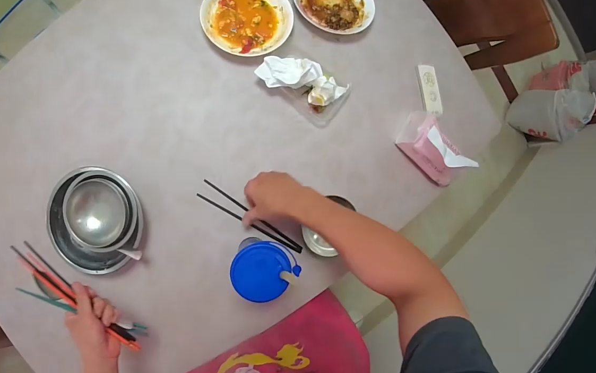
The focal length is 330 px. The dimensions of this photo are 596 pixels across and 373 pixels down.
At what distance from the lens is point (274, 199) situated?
506 mm

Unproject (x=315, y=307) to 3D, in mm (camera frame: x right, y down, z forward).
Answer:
(43, 243, 633)

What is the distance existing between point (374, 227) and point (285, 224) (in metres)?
0.23

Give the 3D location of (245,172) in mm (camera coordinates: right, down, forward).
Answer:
(-103, -28, 636)

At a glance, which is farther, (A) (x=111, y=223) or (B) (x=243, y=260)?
(A) (x=111, y=223)

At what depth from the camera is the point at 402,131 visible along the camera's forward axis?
702 millimetres

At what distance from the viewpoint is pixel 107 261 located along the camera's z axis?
0.54m

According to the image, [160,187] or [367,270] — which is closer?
[367,270]

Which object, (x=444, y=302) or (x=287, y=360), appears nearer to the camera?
(x=444, y=302)

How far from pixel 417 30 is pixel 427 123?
27.1 centimetres

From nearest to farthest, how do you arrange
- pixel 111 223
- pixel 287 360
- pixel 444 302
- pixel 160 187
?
pixel 444 302 < pixel 287 360 < pixel 111 223 < pixel 160 187

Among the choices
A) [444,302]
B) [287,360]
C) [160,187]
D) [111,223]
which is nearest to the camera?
[444,302]

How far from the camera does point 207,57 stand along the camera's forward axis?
24.19 inches

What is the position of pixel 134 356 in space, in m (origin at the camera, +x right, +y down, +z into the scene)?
(-0.339, 0.373, 0.573)

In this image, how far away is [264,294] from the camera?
45.9 centimetres

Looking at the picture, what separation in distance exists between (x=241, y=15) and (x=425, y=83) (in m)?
0.44

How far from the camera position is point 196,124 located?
0.61 m

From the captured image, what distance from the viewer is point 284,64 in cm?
60.5

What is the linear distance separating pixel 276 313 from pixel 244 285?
0.757 feet

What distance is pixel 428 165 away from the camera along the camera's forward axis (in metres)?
0.67

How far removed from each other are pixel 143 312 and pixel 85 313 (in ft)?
0.77

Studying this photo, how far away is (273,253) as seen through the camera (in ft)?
1.49

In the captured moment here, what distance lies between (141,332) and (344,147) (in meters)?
0.53
